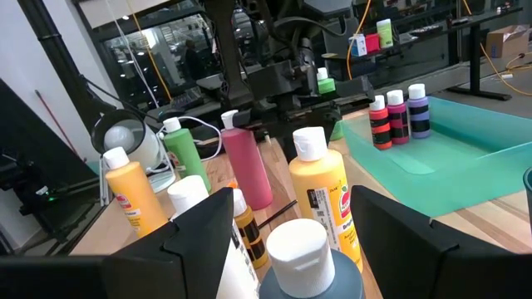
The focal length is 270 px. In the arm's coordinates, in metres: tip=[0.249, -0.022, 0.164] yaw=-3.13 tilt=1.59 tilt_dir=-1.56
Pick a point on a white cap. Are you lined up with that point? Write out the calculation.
White cap: at (298, 247)
Going straight down, the gripper lands at: (317, 260)
Gap right in the picture ~ -0.007 m
Gap up in the picture ~ 0.005 m
Picture right, in the arm's axes = (cos(yaw), sin(yaw)) = (cos(-3.13), sin(-3.13)) = (-1.000, -0.012)
Picture up, in the arm's axes = (-sin(yaw), cos(yaw)) = (0.012, -1.000)
Move = gap right * picture right + gap up * picture up = -0.007 * (-1.000, -0.012) + 0.005 * (0.012, -1.000) = (0.007, -0.005) m
Target = tip + move = (0.249, -0.022) + (0.007, -0.005) = (0.256, -0.027) m
Distance to move = sqrt(0.007**2 + (-0.005)**2) = 0.009 m
Lined up (within 0.02 m)? 0.009 < 0.02, so yes
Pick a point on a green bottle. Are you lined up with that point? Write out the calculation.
Green bottle: at (184, 154)
Going straight down, the gripper lands at: (317, 260)
Gap right in the picture ~ -0.207 m
Gap up in the picture ~ 0.379 m
Picture right, in the arm's axes = (cos(yaw), sin(yaw)) = (cos(-3.13), sin(-3.13)) = (-1.000, -0.012)
Picture up, in the arm's axes = (-sin(yaw), cos(yaw)) = (0.012, -1.000)
Move = gap right * picture right + gap up * picture up = -0.207 * (-1.000, -0.012) + 0.379 * (0.012, -1.000) = (0.212, -0.377) m
Target = tip + move = (0.249, -0.022) + (0.212, -0.377) = (0.461, -0.399) m
Distance to move = sqrt(0.212**2 + (-0.377)**2) = 0.433 m
Lined up (within 0.02 m)? 0.433 >= 0.02, so no
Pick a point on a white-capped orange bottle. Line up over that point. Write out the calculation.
White-capped orange bottle: at (126, 178)
Going straight down, the gripper lands at: (317, 260)
Gap right in the picture ~ -0.235 m
Gap up in the picture ~ 0.240 m
Picture right, in the arm's axes = (cos(yaw), sin(yaw)) = (cos(-3.13), sin(-3.13)) = (-1.000, -0.012)
Picture up, in the arm's axes = (-sin(yaw), cos(yaw)) = (0.012, -1.000)
Move = gap right * picture right + gap up * picture up = -0.235 * (-1.000, -0.012) + 0.240 * (0.012, -1.000) = (0.238, -0.237) m
Target = tip + move = (0.249, -0.022) + (0.238, -0.237) = (0.487, -0.259) m
Distance to move = sqrt(0.238**2 + (-0.237)**2) = 0.336 m
Already lined up (within 0.02 m)? 0.336 >= 0.02, so no
